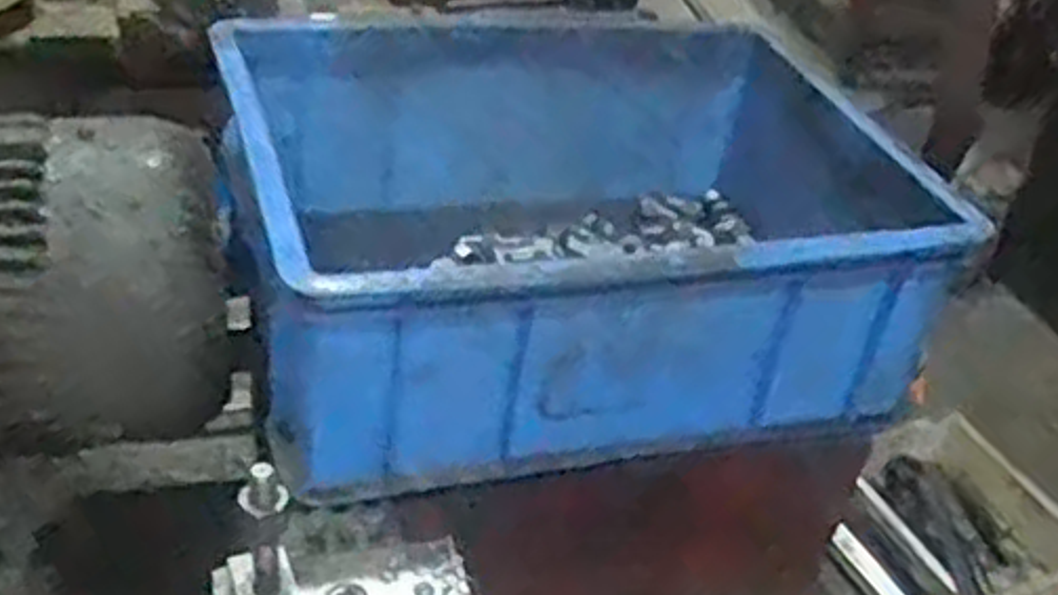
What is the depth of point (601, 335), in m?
0.71
